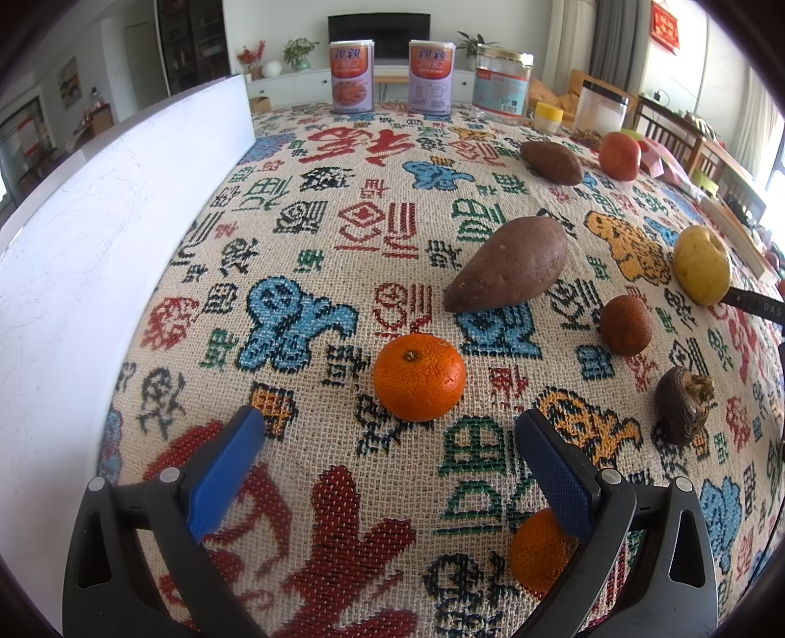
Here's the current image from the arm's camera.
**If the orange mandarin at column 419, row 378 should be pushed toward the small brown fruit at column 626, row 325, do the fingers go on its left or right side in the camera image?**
left

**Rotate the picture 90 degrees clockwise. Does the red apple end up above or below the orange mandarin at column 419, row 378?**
below

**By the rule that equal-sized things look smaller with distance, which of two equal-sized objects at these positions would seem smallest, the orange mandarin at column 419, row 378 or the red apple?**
the red apple

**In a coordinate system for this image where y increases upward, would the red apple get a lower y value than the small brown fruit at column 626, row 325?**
no

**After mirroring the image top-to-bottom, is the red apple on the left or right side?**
right

